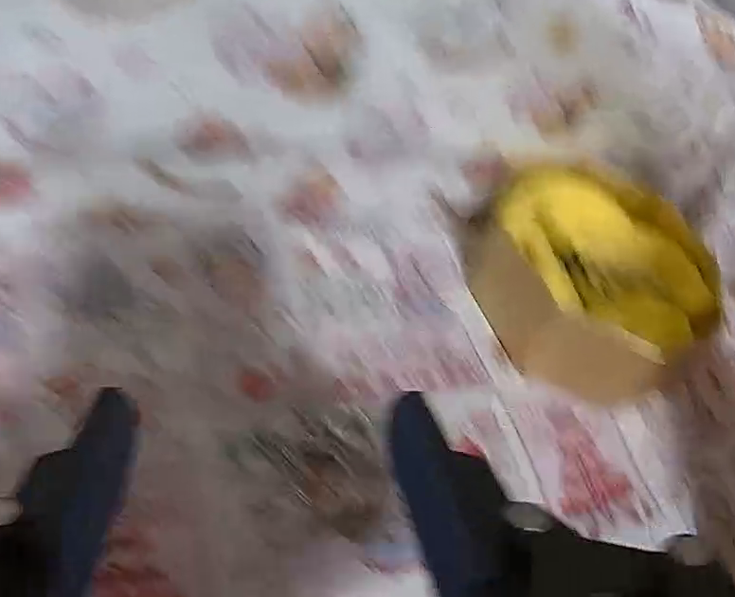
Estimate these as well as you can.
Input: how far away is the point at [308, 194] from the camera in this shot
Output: approximately 24.8 centimetres
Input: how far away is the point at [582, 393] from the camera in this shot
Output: approximately 23.8 centimetres
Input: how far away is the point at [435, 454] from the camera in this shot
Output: approximately 9.9 centimetres
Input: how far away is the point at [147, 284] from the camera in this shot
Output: approximately 21.1 centimetres
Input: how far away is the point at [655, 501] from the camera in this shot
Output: approximately 21.4 centimetres
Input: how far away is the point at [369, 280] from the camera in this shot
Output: approximately 24.7 centimetres
